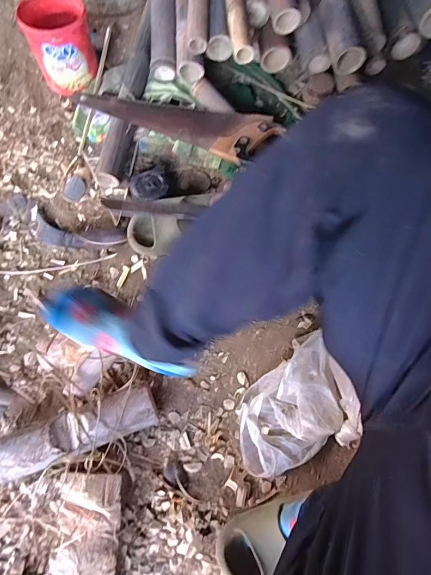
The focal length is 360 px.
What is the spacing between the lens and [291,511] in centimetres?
55.5

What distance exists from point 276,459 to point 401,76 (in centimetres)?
93.1

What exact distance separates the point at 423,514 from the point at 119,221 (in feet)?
2.229

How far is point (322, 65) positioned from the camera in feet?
2.670

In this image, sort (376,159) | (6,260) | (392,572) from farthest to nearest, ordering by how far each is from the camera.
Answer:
(6,260)
(392,572)
(376,159)

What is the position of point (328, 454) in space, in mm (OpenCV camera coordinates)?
(199, 293, 634)

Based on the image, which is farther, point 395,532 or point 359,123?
point 395,532

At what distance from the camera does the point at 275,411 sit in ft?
2.106

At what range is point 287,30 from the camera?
2.474ft

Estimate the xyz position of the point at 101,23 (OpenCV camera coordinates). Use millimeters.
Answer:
(-296, -687, 941)

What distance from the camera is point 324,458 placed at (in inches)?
24.94

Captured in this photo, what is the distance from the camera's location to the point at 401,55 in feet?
2.787

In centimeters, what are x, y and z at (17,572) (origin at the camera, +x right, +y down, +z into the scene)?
(-31.3, 44.8, 57.0)

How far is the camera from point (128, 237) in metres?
0.717

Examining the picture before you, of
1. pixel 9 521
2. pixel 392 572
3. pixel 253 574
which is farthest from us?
pixel 9 521

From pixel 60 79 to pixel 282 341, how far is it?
777mm

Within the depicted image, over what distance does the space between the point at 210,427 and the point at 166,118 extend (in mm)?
630

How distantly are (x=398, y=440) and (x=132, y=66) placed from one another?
0.895m

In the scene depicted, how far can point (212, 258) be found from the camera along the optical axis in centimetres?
36.9

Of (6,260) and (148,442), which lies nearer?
(148,442)

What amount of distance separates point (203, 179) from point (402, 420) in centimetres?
61.4

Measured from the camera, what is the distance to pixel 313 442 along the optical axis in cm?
62.4
